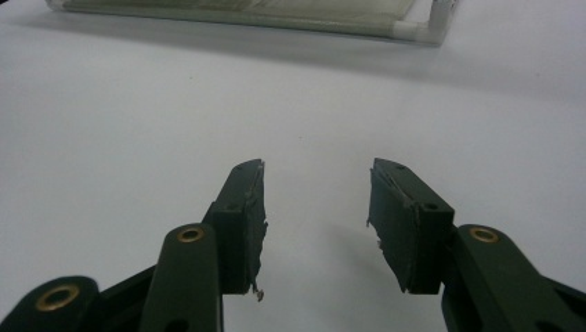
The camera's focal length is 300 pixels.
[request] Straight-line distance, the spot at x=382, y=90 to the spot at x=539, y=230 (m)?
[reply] Roughly 0.107 meters.
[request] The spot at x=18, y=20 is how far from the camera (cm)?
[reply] Roughly 39.3 centimeters.
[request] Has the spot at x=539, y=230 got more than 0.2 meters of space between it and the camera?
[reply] No.
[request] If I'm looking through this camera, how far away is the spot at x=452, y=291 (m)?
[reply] Roughly 0.068 meters.
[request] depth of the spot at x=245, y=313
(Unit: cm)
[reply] Roughly 12.0 centimeters.
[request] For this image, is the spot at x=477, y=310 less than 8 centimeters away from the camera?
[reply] Yes.
